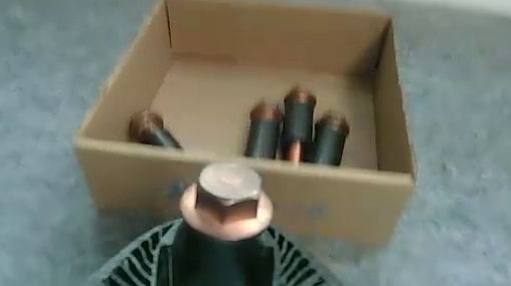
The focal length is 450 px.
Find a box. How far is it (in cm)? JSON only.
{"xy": [204, 58], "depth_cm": 33.7}
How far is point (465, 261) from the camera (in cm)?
22.2
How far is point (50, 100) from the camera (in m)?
0.307
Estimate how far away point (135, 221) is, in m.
0.237
